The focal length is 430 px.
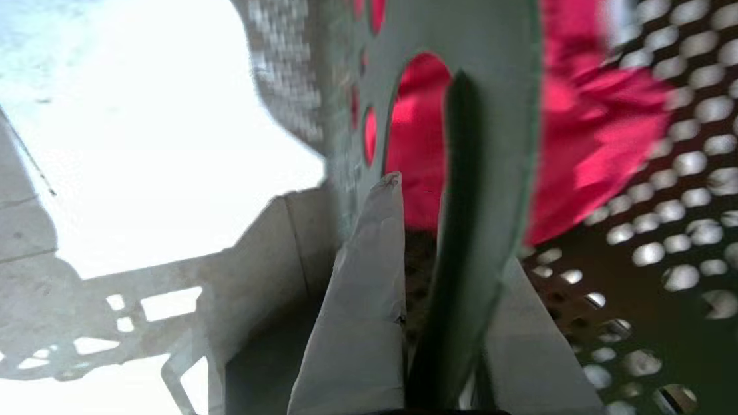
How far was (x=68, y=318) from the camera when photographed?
0.50 m

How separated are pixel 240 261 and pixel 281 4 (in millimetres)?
292

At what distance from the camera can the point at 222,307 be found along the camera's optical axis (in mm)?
561

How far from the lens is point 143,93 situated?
1.432 feet

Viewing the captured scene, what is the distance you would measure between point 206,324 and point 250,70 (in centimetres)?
32.5

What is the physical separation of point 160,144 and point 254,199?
111 mm

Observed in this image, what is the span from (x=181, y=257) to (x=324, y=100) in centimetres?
24.5

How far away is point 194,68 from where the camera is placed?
0.45 m

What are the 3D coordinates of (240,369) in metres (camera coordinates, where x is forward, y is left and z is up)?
(0.505, 0.150, -0.189)

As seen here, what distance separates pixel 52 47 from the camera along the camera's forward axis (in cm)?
39.9

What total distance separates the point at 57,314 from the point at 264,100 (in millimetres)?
337

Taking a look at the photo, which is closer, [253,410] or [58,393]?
[253,410]

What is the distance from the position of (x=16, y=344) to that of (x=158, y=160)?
0.28 m

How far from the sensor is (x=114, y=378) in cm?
56.8

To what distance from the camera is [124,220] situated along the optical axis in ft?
1.53

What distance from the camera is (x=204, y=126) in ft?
1.52

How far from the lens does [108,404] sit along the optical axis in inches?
23.15

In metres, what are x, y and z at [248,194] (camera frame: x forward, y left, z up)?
(0.496, 0.137, 0.015)

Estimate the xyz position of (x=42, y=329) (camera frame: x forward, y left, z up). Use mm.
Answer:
(499, 373, -140)

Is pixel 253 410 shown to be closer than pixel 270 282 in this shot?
Yes
